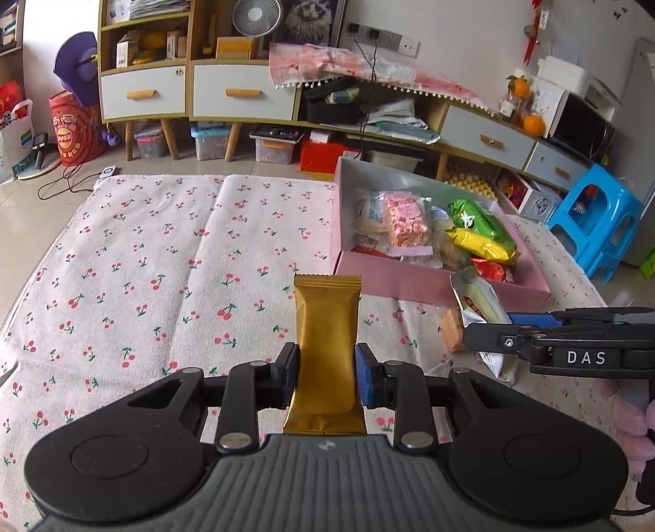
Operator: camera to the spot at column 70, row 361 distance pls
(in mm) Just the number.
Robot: 174
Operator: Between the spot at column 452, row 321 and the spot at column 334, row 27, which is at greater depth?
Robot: spot at column 334, row 27
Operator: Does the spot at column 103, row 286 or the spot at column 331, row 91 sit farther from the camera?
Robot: spot at column 331, row 91
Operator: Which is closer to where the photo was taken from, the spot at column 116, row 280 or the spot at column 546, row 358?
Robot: spot at column 546, row 358
